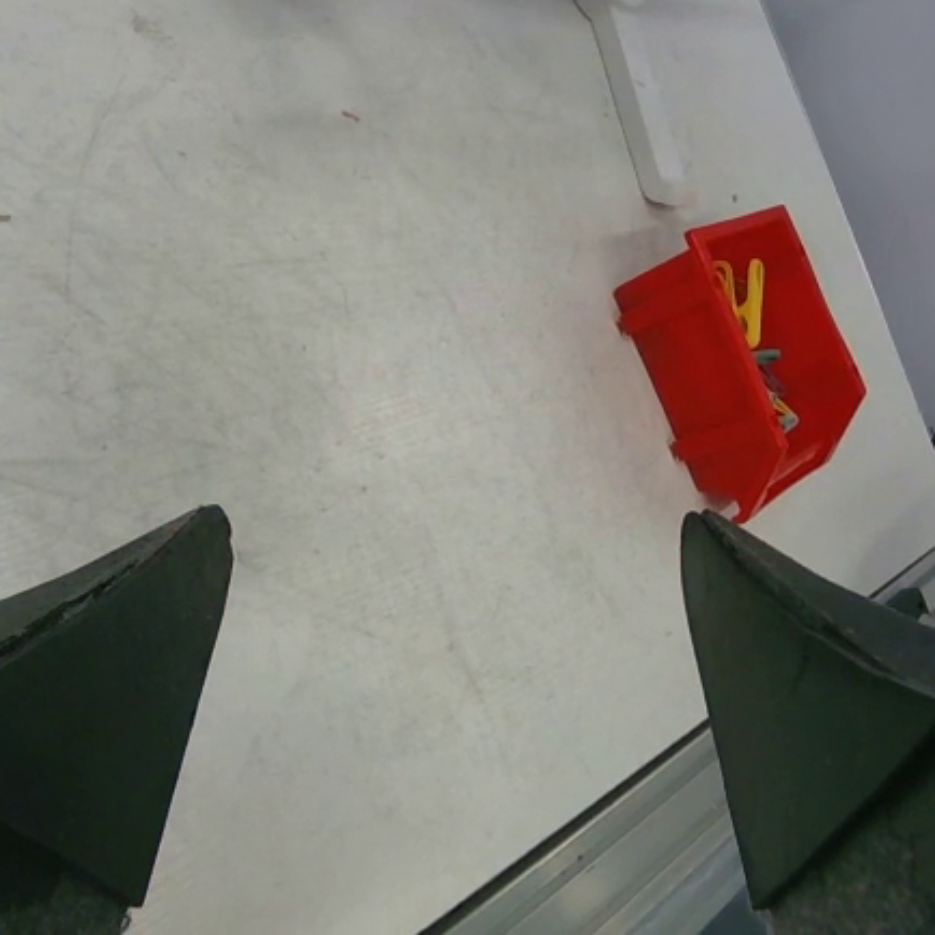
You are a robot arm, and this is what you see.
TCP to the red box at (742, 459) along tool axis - 234 millimeters
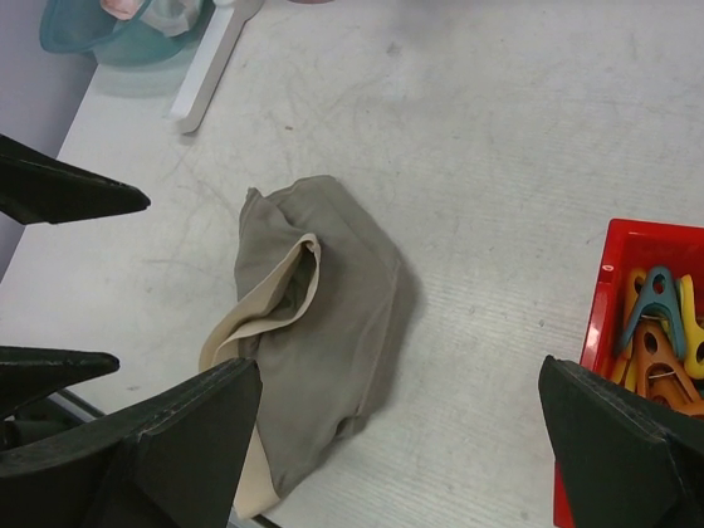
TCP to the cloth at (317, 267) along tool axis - 195 millimeters
